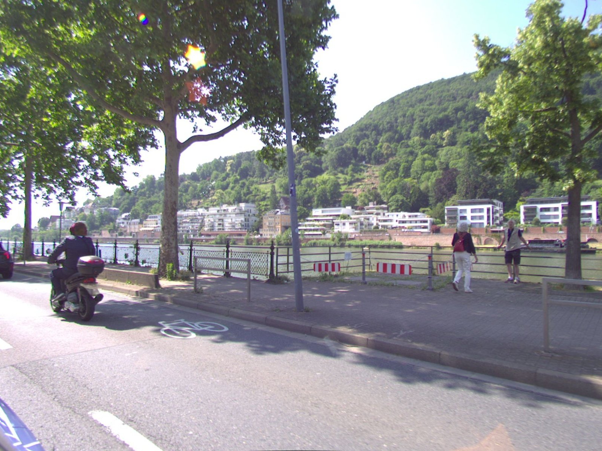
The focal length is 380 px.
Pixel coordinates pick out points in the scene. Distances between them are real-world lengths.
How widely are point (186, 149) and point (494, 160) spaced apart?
31.9 feet

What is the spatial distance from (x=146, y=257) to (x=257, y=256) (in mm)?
8083

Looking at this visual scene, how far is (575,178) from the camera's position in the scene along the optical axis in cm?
930

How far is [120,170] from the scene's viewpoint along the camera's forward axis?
26.1m

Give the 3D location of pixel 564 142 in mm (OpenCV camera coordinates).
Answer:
(6923, -2130, 9895)

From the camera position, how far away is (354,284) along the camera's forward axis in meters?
10.8

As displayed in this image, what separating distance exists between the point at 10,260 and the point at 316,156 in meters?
11.5

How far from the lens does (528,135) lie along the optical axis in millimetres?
10612

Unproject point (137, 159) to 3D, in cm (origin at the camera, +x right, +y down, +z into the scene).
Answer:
(-1067, -418, 2446)

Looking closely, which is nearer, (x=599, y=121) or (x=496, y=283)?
(x=599, y=121)

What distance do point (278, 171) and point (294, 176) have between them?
8.56 m

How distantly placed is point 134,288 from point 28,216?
18173 millimetres

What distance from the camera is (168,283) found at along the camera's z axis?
1146 centimetres

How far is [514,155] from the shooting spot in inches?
439

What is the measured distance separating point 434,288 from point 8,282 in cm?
1351

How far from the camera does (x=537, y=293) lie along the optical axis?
927cm

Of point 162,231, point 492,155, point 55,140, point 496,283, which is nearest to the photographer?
point 492,155

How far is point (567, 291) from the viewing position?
31.6ft

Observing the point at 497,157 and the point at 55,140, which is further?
the point at 55,140

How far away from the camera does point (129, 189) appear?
23778 millimetres

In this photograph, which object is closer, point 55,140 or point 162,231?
point 162,231

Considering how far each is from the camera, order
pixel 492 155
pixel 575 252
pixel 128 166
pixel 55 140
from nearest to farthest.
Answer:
pixel 575 252 < pixel 492 155 < pixel 55 140 < pixel 128 166

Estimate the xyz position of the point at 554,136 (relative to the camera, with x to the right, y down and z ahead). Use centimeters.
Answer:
(673, -232, 1003)
